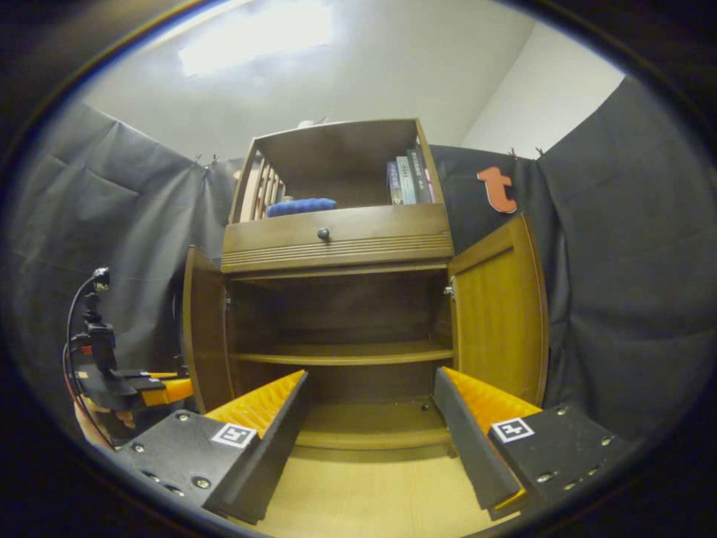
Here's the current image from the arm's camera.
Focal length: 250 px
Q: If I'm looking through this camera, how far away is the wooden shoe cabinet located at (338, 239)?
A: Approximately 51 centimeters
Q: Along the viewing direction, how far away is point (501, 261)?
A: Approximately 27 centimeters
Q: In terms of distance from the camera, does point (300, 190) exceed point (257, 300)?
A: Yes
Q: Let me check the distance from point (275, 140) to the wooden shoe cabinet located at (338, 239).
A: Approximately 56 centimeters
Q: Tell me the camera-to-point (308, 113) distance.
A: Approximately 156 centimeters
